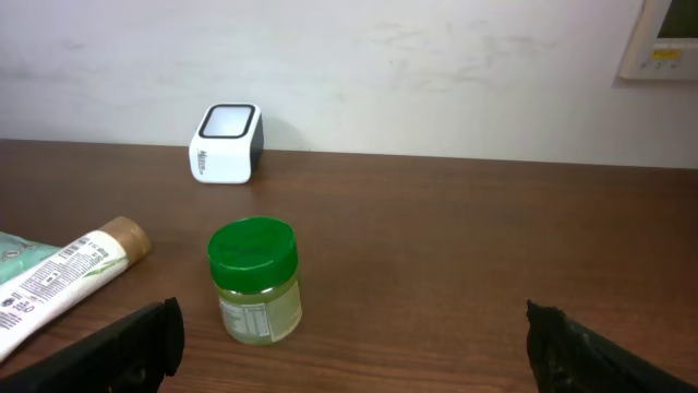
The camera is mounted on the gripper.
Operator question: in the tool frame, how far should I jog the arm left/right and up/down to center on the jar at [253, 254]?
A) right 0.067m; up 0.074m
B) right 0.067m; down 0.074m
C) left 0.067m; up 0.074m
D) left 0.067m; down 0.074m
D
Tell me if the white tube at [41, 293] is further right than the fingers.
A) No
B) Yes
A
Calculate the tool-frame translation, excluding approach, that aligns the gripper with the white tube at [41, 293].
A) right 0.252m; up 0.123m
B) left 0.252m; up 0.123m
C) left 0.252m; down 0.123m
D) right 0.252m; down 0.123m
C
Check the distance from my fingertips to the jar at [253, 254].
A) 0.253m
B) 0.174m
B
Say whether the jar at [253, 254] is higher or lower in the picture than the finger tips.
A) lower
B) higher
B
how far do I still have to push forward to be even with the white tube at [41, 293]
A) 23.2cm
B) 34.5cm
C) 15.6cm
C
